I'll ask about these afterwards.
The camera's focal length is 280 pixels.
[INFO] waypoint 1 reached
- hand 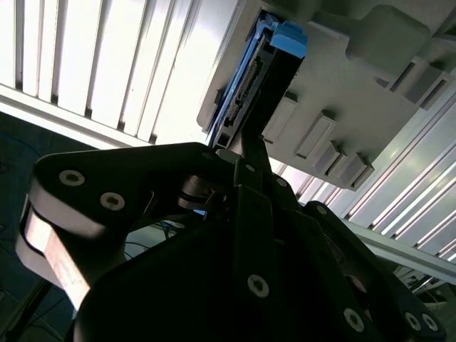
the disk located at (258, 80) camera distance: 5.6 inches
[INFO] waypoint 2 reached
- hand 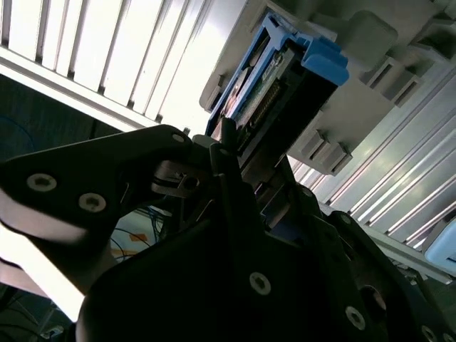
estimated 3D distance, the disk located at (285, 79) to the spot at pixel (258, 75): 1.4 inches
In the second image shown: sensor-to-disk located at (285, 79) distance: 5.0 inches
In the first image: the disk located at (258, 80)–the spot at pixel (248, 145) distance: 1.3 inches
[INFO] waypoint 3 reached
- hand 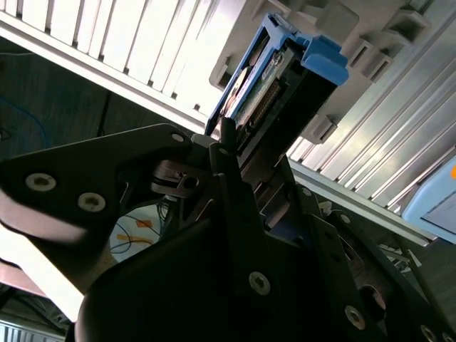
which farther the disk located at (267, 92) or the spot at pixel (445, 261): the spot at pixel (445, 261)
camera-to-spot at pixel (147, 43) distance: 15.8 inches
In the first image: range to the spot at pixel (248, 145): 5.8 inches
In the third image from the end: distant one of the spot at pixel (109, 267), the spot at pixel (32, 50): the spot at pixel (32, 50)
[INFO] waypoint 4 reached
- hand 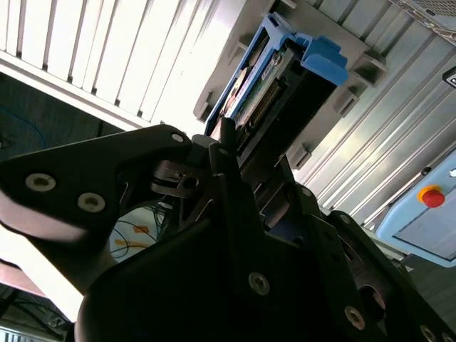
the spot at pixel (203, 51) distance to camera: 16.1 inches
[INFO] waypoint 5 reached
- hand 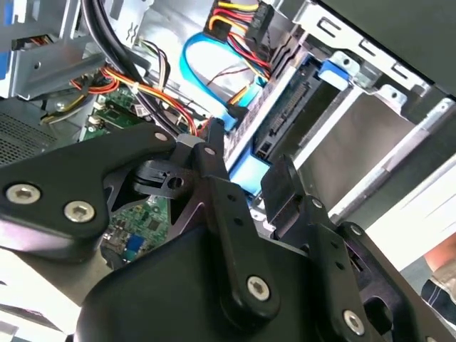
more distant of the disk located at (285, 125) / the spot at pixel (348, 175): the spot at pixel (348, 175)
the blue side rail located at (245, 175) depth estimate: 7.9 inches
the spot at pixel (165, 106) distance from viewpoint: 12.0 inches
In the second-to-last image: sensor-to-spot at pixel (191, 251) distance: 3.0 inches
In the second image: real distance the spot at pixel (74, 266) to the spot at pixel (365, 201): 17.0 inches
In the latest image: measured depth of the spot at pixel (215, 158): 4.6 inches
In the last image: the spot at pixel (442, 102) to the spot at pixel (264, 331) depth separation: 3.6 inches
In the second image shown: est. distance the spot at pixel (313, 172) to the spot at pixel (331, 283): 13.4 inches
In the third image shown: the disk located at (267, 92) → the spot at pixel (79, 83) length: 53.6 inches
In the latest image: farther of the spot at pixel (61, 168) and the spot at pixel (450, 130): the spot at pixel (450, 130)
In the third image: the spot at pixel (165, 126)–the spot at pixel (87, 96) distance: 53.8 inches
